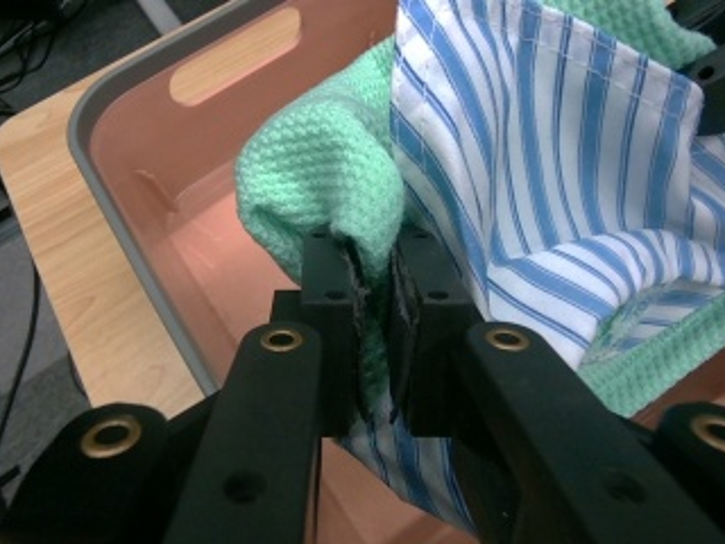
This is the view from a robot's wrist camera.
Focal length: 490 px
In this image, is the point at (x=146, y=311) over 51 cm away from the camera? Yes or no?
no
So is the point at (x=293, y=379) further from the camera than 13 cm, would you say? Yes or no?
no
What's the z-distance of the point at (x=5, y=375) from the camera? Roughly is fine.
99 cm
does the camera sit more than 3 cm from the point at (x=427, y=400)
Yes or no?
yes
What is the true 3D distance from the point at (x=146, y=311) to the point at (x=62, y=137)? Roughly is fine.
16 cm
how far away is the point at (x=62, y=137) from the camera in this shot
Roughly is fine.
33 cm
